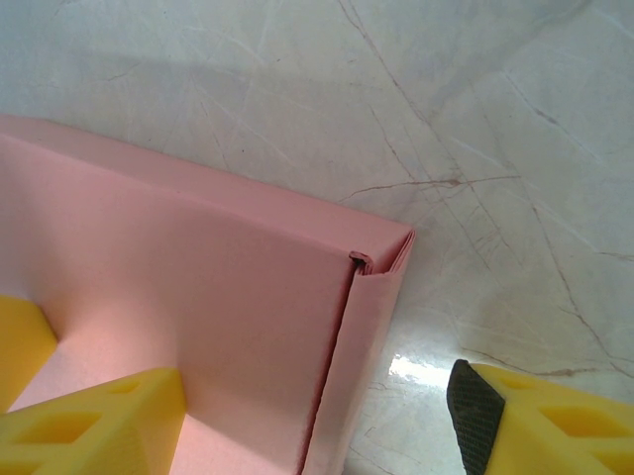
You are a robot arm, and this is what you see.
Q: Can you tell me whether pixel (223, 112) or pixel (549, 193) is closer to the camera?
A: pixel (549, 193)
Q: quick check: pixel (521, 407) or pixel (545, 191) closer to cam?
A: pixel (521, 407)
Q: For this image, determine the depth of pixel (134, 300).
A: 9.1 cm
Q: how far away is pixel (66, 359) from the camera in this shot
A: 10.8 cm
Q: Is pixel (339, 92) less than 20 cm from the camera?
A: yes
